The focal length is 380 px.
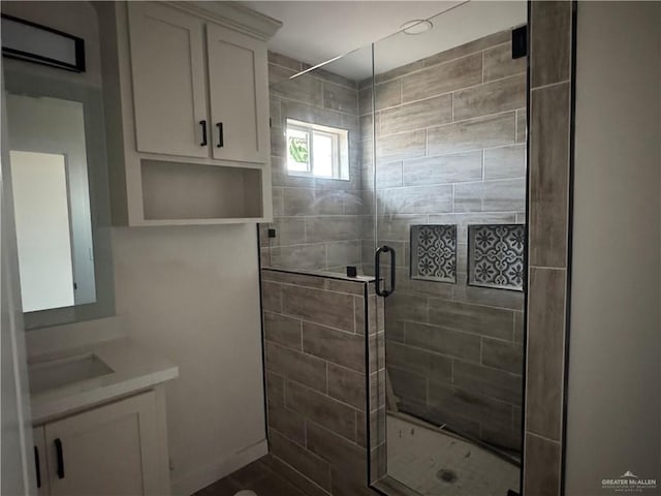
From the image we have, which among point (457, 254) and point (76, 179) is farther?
point (457, 254)

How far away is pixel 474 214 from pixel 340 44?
129 centimetres

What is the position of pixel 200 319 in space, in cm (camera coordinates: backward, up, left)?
(-208, -40, 72)

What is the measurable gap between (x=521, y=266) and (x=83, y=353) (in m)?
2.12

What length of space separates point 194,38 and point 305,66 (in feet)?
3.14

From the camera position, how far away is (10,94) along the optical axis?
1480 mm

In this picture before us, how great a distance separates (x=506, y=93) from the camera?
1.88 m

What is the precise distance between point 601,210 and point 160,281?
1.87 metres

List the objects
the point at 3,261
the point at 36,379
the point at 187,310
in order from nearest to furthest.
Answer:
the point at 3,261 → the point at 36,379 → the point at 187,310

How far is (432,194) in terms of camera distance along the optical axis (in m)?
2.34

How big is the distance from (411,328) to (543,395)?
110 cm

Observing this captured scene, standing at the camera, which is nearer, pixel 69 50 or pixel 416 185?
pixel 69 50

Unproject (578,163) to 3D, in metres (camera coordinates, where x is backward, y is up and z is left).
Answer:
(-1.12, 0.25, -0.74)

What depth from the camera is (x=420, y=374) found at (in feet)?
7.95

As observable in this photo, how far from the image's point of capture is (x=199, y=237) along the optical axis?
2041 millimetres

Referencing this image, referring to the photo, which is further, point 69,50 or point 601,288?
point 69,50

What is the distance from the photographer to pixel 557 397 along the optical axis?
122cm

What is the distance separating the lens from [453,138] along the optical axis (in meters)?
2.23

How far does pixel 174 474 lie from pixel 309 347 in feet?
3.17

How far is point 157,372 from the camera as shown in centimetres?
143

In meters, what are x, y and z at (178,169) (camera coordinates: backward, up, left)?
(-1.93, 0.40, 0.78)

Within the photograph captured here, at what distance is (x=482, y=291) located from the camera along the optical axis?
2.22 metres

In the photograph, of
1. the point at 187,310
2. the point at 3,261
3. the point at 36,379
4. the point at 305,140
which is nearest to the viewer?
the point at 3,261
